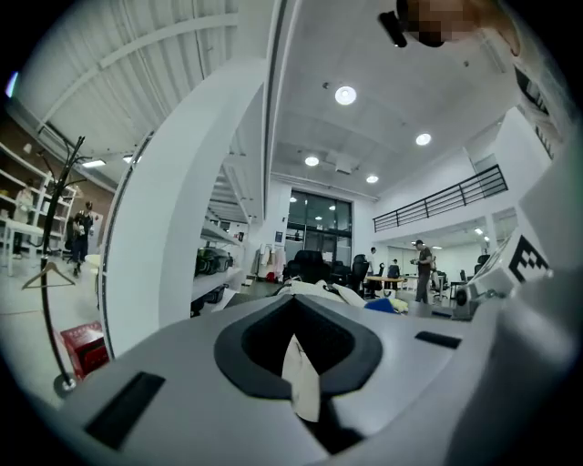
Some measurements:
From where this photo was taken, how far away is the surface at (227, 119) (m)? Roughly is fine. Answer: 0.5 meters
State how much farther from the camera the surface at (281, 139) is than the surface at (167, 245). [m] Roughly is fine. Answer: 5.0 meters
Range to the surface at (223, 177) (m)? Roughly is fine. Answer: 1.0 meters
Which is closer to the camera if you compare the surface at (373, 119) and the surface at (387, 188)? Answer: the surface at (373, 119)
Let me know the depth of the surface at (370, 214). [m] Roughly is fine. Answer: 6.8 meters
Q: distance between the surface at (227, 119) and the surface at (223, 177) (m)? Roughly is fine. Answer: 0.6 meters
